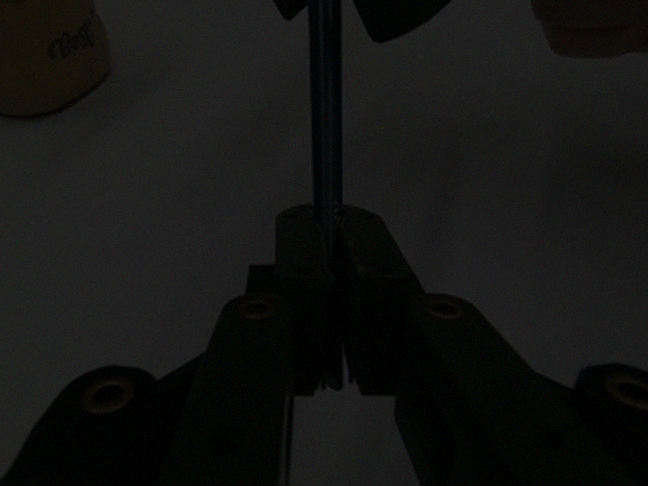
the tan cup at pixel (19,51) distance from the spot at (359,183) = 7 in
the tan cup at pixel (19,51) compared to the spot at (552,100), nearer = the tan cup at pixel (19,51)
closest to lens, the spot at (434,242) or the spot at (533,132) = the spot at (434,242)
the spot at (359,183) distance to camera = 8 in
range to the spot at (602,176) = 9 in
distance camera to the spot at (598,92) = 11 in
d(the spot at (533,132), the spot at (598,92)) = 3 in
